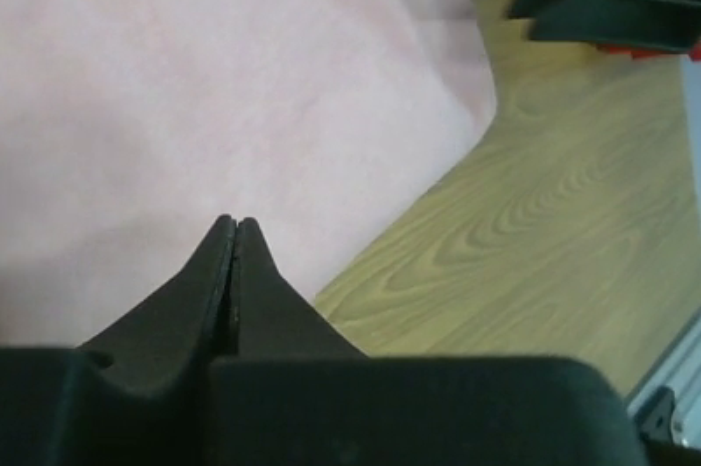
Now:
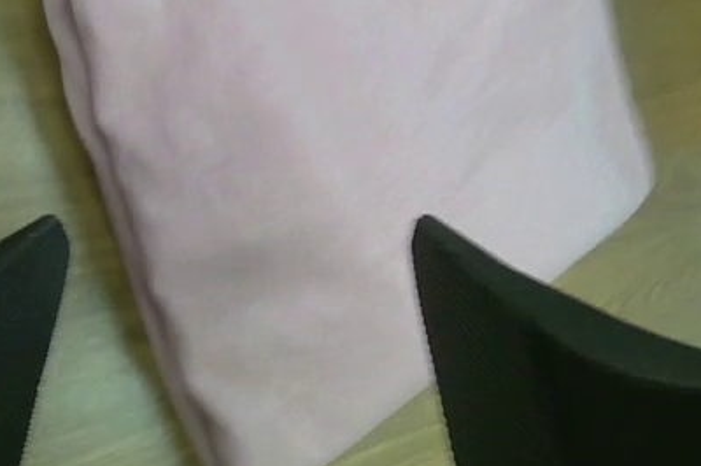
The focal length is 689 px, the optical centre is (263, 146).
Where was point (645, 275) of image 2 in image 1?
[495, 200]
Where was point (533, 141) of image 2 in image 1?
[370, 76]
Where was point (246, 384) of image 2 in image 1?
hidden
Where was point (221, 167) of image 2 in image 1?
[4, 130]
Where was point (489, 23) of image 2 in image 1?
out of view
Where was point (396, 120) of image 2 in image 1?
[218, 63]
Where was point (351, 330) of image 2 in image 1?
hidden
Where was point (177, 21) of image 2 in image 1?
out of view
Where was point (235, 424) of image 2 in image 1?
hidden
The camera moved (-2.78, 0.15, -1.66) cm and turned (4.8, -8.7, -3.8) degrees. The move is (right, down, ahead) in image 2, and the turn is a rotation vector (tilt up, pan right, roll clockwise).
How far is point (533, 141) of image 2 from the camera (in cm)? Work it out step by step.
In image 1: (370, 76)
Lens distortion: small
Corrected for the turn = (370, 76) rotated by (-4.8, 8.7, 3.8) degrees = (482, 144)
Shift in x = 482 − 533 = -51 px
Pixels from centre = 482 − 263 = 219 px
Depth = (focal length × move right − pixels from centre × move ahead) ÷ shift = (689 × (-2.78) − 219 × (-1.66)) ÷ (-51) = (-1915.42 − (-363.54)) ÷ (-51) = -1551.88 ÷ (-51) = 30.4 cm
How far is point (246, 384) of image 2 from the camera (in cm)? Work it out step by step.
In image 1: hidden, so can't triangulate
Depth by eye ≈ 21.6 cm
